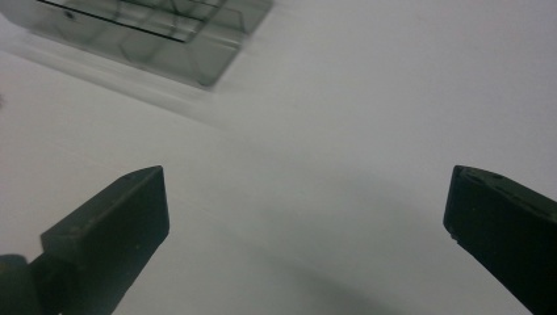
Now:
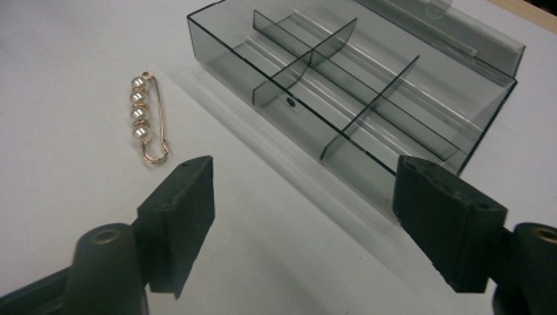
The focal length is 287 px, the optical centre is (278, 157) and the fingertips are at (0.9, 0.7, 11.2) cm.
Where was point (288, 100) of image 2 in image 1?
[65, 13]
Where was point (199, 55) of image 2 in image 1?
[15, 20]
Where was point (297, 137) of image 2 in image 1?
[112, 53]
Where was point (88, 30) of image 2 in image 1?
out of view
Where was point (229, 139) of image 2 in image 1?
[58, 77]
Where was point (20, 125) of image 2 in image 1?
out of view
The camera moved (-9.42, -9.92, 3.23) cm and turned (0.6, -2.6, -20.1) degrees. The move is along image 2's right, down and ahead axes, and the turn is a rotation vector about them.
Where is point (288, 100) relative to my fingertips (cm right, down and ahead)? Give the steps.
In image 1: (65, 13)
Lens distortion: small
Without the rotation = (65, 13) rotated by (-0.6, 2.6, 20.1) degrees = (145, -39)
Parallax in x = 145 − 288 = -143 px
Pixels from centre = 145 − 278 = -133 px
Depth = (focal length × move right − pixels from centre × move ahead) / parallax = (287 × (-9.42) − (-133) × 3.23) / (-143) = (-2703.54 − (-429.59)) / (-143) = -2273.95 / (-143) = 15.9 cm
Right of the camera = (x − centre x) × depth / focal length = (288 − 278) × 15.9 / 287 = 0.6 cm
Down from the camera = (y − centre y) × depth / focal length = (100 − 157) × 15.9 / 287 = -3.2 cm
Offset = (right, down, depth) − fingertips = (0.6, -3.2, 15.9) − (0.9, 0.7, 11.2) = (-0.3, -3.9, 4.7) cm
Between the fingers? no
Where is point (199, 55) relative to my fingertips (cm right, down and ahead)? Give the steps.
In image 1: (15, 20)
Lens distortion: small
Without the rotation = (15, 20) rotated by (-0.6, 2.6, 20.1) degrees = (98, -48)
Parallax in y = -48 − 55 = -103 px
Pixels from centre = -48 − 157 = -205 px
Depth = (focal length × move down − pixels from centre × move ahead) / parallax = (287 × (-9.92) − (-205) × 3.23) / (-103) = (-2847.04 − (-662.15)) / (-103) = -2184.89 / (-103) = 21.2 cm
Right of the camera = (x − centre x) × depth / focal length = (199 − 278) × 21.2 / 287 = -5.8 cm
Down from the camera = (y − centre y) × depth / focal length = (55 − 157) × 21.2 / 287 = -7.5 cm
Offset = (right, down, depth) − fingertips = (-5.8, -7.5, 21.2) − (0.9, 0.7, 11.2) = (-6.7, -8.2, 10.0) cm
Between the fingers? no
